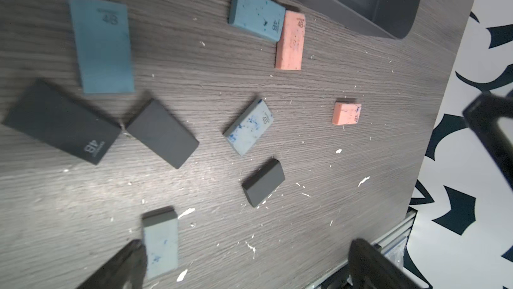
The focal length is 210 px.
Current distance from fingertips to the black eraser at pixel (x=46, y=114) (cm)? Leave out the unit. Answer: 11.6
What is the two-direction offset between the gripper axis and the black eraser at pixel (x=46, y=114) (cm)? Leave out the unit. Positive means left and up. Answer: (10.0, 4.7)
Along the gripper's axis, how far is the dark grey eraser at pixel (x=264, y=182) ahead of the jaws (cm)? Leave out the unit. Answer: 10.4
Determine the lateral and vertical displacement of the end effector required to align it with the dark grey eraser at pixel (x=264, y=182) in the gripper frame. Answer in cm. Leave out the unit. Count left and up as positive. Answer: (-2.1, -4.8)
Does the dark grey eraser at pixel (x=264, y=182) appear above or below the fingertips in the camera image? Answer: above
